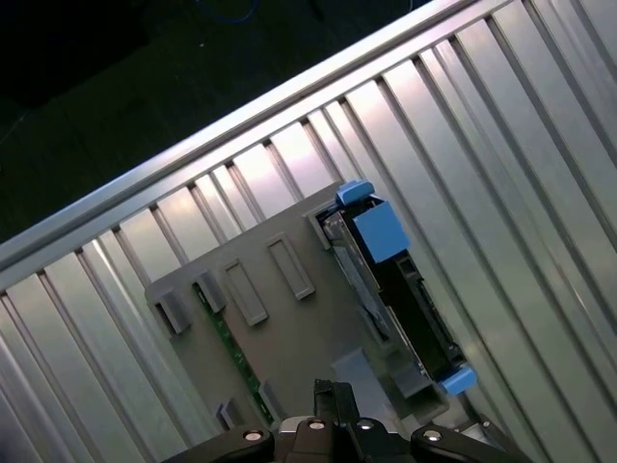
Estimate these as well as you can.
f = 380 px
Give the depth of the point at (x=342, y=430) relative to the camera. Reply in plain English.
=> The point at (x=342, y=430) has a depth from the camera of 118 mm.
Depth of the point at (x=22, y=130) minus depth of the point at (x=73, y=343)? Reply in plain English.
=> The range offset of the point at (x=22, y=130) beyond the point at (x=73, y=343) is 815 mm.
Could you estimate how far the point at (x=295, y=104) is from the camera? Reply in plain English.
=> The point at (x=295, y=104) has a depth from the camera of 350 mm.
From this vantage point, how far off is the point at (x=300, y=348)? Reply in plain English.
=> The depth at the point at (x=300, y=348) is 338 mm.
How much is the distance from the point at (x=536, y=220) to the point at (x=192, y=252)? Reply in plain English.
=> The estimated distance from the point at (x=192, y=252) to the point at (x=536, y=220) is 319 mm.
Using depth, how far is the point at (x=295, y=104) from the point at (x=73, y=343)? Reply in plain English.
=> As the crow flies, the point at (x=295, y=104) to the point at (x=73, y=343) is 297 mm.
What's the range from the camera to the point at (x=536, y=220)? Reply in plain English.
=> From where the picture was taken, the point at (x=536, y=220) is about 352 mm away.
Distance of the point at (x=192, y=252) from the lens? Reply in plain English.
=> Looking through the camera, the point at (x=192, y=252) is about 345 mm away.
